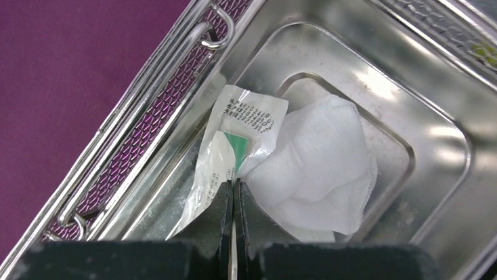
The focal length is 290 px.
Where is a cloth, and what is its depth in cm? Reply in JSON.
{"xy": [52, 49], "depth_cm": 19.5}
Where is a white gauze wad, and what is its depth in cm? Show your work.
Pixel: (311, 182)
Edge pixels: (287, 224), (359, 115)
Apparent size = √((359 - 287)² + (224 - 115)²) = 131 px
Physical size ≈ 7.4 cm
Depth = focal length · physical size / apparent size = 290 · 7.4 / 131 = 16.4 cm
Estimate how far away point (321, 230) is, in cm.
16.6
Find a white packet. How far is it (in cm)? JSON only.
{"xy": [248, 112], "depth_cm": 16.0}
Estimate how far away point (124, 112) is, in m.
0.123
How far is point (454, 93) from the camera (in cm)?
14.7
